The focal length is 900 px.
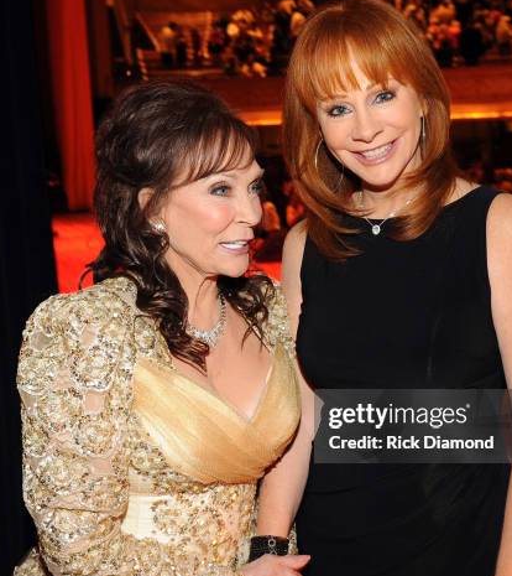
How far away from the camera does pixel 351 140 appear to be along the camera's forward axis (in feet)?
4.98

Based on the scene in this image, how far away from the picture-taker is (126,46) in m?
10.7

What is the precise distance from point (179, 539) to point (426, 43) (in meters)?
0.92

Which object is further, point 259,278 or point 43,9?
point 43,9

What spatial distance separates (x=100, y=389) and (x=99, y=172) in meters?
0.38

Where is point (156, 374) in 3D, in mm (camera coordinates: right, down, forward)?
(-157, 137, 1430)

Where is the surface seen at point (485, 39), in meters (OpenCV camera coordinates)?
(2.29, -2.48, 8.97)

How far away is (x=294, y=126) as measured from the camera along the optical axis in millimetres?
1671

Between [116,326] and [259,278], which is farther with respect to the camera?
[259,278]

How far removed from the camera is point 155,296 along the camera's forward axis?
4.84ft

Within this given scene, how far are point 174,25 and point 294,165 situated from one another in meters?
8.75

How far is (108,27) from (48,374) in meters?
9.73

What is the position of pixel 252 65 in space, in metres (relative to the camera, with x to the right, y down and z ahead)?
(-0.03, -2.36, 9.61)

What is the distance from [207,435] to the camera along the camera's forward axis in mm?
1456

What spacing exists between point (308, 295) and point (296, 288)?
0.17ft

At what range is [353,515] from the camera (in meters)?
1.66

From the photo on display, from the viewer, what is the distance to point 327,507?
169 cm

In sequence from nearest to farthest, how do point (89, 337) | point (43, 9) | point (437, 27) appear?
point (89, 337) < point (43, 9) < point (437, 27)

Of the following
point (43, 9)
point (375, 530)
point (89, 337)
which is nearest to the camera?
point (89, 337)

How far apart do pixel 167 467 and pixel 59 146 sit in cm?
683

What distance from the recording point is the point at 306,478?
172 cm

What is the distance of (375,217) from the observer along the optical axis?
167 centimetres

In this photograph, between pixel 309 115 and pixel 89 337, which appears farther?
pixel 309 115
